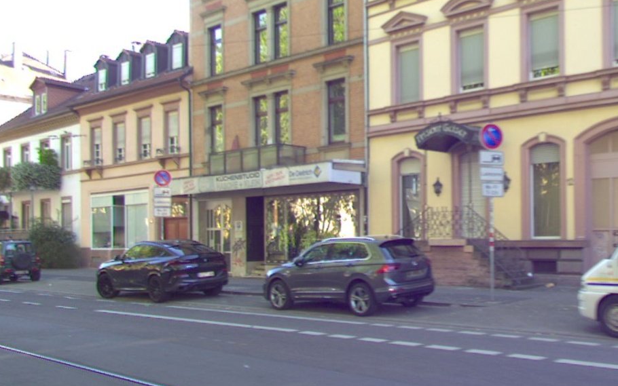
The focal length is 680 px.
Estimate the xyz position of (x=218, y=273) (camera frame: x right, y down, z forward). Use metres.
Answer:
(-2.51, 2.24, 20.05)

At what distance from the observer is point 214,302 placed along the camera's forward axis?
1977 cm

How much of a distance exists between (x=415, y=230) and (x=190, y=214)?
13461 mm

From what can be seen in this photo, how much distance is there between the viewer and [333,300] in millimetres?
14812

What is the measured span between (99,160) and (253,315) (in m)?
23.2

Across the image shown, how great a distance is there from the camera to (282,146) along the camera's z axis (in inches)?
1179

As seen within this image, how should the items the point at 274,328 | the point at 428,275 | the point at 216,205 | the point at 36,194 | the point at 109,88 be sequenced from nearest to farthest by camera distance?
the point at 274,328 → the point at 428,275 → the point at 216,205 → the point at 109,88 → the point at 36,194

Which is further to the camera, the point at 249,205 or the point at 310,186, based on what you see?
the point at 249,205

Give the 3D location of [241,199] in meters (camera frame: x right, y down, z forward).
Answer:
(-2.57, 0.28, 27.87)

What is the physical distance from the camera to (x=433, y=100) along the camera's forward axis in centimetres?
2080

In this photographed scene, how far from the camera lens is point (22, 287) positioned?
2857cm

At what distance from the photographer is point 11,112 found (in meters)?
54.7

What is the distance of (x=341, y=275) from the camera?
14705 mm

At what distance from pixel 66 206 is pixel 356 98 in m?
22.4

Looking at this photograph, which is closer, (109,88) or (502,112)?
(502,112)

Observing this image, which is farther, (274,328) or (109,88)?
(109,88)

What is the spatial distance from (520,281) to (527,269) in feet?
4.21

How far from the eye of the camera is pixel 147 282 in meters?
20.2

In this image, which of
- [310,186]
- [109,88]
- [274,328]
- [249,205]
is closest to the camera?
[274,328]

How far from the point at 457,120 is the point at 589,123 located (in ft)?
13.9

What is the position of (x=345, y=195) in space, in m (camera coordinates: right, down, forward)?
(1.30, 0.07, 23.50)

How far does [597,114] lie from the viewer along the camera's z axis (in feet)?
54.6

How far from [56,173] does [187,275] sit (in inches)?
920
